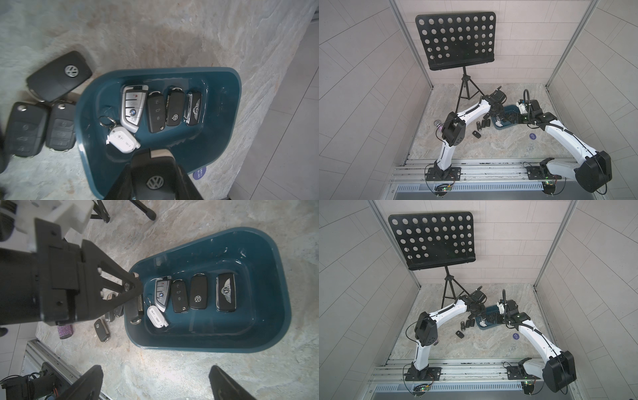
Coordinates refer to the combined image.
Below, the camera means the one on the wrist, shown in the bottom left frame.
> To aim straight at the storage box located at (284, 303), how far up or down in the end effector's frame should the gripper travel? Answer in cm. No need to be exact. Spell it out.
Three centimetres up.
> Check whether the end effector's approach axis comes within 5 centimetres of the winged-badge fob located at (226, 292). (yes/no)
No.
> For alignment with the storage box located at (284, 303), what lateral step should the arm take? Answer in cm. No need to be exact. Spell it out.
Fifteen centimetres to the right.
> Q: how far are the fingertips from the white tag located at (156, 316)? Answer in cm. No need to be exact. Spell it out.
Seventeen centimetres.
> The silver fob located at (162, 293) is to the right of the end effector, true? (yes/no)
Yes.
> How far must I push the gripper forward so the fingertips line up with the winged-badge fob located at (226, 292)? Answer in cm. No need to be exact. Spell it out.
Twelve centimetres.
